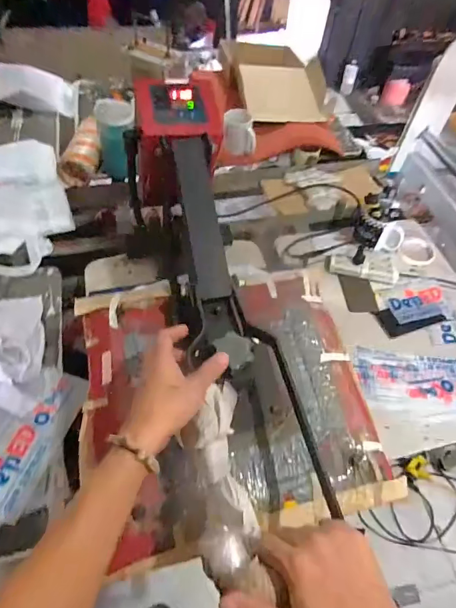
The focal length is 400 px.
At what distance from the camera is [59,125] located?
1188 millimetres

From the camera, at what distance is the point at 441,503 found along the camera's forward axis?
4.277ft

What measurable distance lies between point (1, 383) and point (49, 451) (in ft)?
0.47

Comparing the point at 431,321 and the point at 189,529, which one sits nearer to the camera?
the point at 189,529

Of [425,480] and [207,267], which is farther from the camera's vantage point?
[425,480]

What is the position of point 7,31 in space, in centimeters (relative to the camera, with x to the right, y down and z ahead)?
(-84.3, -103.9, 153.7)

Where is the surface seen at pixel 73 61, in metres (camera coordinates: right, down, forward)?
(-0.661, -1.038, 1.726)

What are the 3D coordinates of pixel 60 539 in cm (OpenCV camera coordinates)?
(-14.3, 20.1, 34.5)

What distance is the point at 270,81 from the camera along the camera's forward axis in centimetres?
124.7

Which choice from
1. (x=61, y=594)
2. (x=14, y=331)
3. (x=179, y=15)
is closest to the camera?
(x=61, y=594)

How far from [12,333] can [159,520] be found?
466mm

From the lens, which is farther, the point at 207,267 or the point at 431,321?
the point at 431,321

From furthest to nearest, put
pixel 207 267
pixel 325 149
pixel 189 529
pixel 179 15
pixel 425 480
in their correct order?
pixel 179 15 > pixel 425 480 > pixel 325 149 > pixel 207 267 > pixel 189 529

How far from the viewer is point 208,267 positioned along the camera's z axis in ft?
1.88

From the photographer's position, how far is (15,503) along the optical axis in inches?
24.00

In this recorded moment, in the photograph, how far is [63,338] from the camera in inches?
30.88

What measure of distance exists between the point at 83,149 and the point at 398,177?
3.305ft

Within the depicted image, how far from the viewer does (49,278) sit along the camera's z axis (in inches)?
34.09

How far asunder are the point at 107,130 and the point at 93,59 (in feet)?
3.34

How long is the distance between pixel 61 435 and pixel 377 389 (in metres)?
0.57

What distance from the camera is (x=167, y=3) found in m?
1.93

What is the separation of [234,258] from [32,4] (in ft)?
5.74

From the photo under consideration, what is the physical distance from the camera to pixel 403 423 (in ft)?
2.40
